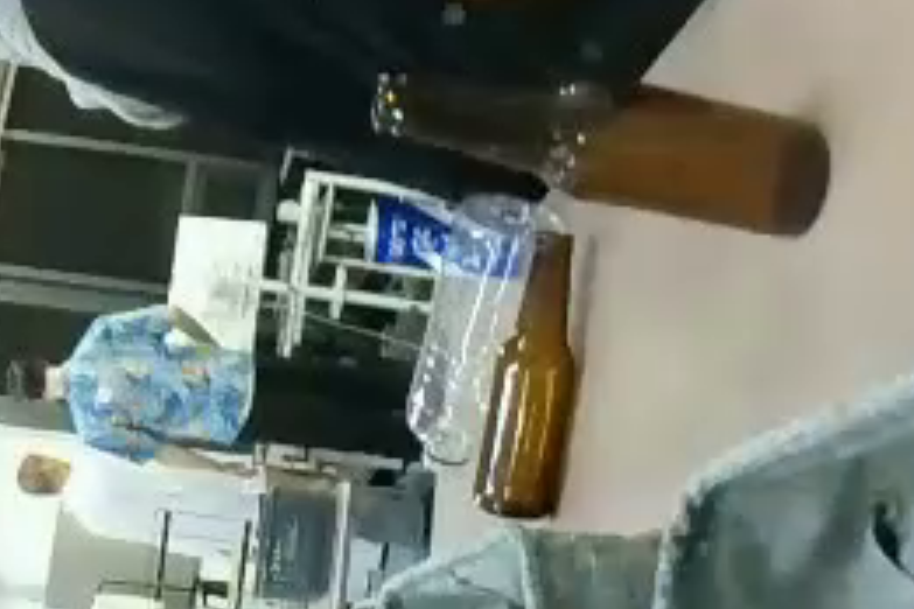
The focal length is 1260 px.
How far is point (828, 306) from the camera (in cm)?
49.7
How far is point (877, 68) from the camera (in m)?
0.46
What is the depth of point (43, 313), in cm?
571.3
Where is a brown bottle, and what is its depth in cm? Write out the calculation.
Pixel: (667, 152)
Edge pixels: (591, 197), (610, 97)
Apparent size = √((610 - 591)² + (197 - 97)²) = 102 px
Physical size ≈ 4.2 cm
Distance from the camera = focal length · physical size / apparent size = 1260 · 4.2 / 102 = 51.9 cm
